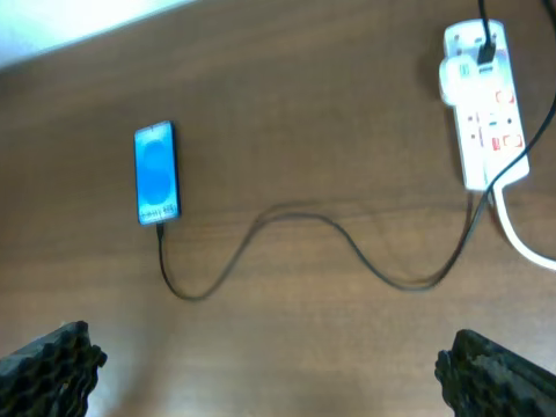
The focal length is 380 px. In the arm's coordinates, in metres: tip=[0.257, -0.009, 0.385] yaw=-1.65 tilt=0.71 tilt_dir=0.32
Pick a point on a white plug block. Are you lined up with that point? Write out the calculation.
White plug block: pixel (476, 86)
Where the gripper would land if lowered vertically: (375, 301)
Offset right in the image: about 0.125 m
Offset up in the image: about 0.236 m
Image right, in the arm's axes = (cos(yaw), sin(yaw)) = (cos(-1.65), sin(-1.65)) = (-0.079, -0.997)
Image up, in the arm's axes = (-sin(yaw), cos(yaw)) = (0.997, -0.079)
Move = offset right * image right + offset up * image up = 0.125 * (-0.079, -0.997) + 0.236 * (0.997, -0.079) = (0.225, -0.143) m
New position = tip + move = (0.257, -0.009) + (0.225, -0.143) = (0.482, -0.152) m
Length of the move = sqrt(0.225^2 + (-0.143)^2) = 0.267 m
Lined up (within 0.02 m)? 0.267 >= 0.02, so no
